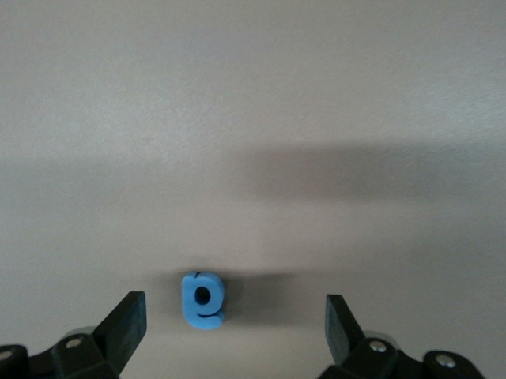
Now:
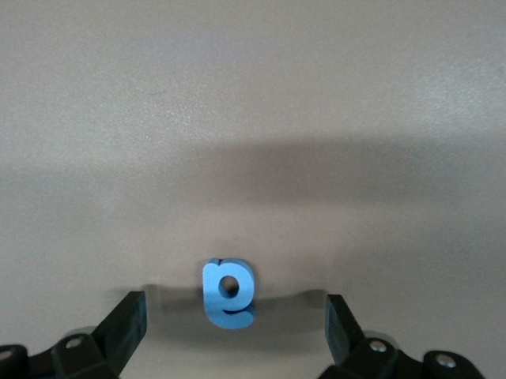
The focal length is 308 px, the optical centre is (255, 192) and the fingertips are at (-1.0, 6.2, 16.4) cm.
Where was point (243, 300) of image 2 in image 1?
[214, 306]
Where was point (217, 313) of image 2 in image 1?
[193, 316]
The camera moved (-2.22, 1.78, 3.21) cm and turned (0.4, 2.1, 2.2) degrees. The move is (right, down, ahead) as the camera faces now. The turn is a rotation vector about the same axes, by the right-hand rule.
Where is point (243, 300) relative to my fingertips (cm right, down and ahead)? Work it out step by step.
Same point in image 1: (214, 306)
Lens distortion: small
Without the rotation = (214, 306) rotated by (-0.4, -2.1, -2.2) degrees = (207, 311)
Disparity in x = 207 - 243 = -36 px
Pixels from centre = 207 - 255 = -48 px
Depth = (focal length · move right - pixels from centre · move ahead) / disparity = (308 · (-2.22) - (-48) · 3.21) / (-36) = (-683.76 - (-154.08)) / (-36) = -529.68 / (-36) = 14.7 cm
Right of the camera = (x - centre x) · depth / focal length = (243 - 255) · 14.7 / 308 = -0.6 cm
Down from the camera = (y - centre y) · depth / focal length = (300 - 192) · 14.7 / 308 = 5.2 cm
From the fingertips = (right, down, depth) - fingertips = (-0.6, 5.2, 14.7) - (-1.0, 6.2, 16.4) = (0.4, -1.0, -1.7) cm
Between the fingers? maybe
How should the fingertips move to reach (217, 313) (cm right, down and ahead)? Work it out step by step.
Same point in image 1: (193, 316)
Lens distortion: small
Without the rotation = (193, 316) rotated by (-0.4, -2.1, -2.2) degrees = (186, 322)
Disparity in x = 186 - 217 = -31 px
Pixels from centre = 186 - 255 = -69 px
Depth = (focal length · move right - pixels from centre · move ahead) / disparity = (308 · (-2.22) - (-69) · 3.21) / (-31) = (-683.76 - (-221.49)) / (-31) = -462.27 / (-31) = 14.9 cm
Right of the camera = (x - centre x) · depth / focal length = (217 - 255) · 14.9 / 308 = -1.8 cm
Down from the camera = (y - centre y) · depth / focal length = (313 - 192) · 14.9 / 308 = 5.9 cm
From the fingertips = (right, down, depth) - fingertips = (-1.8, 5.9, 14.9) - (-1.0, 6.2, 16.4) = (-0.8, -0.3, -1.5) cm
Between the fingers? yes
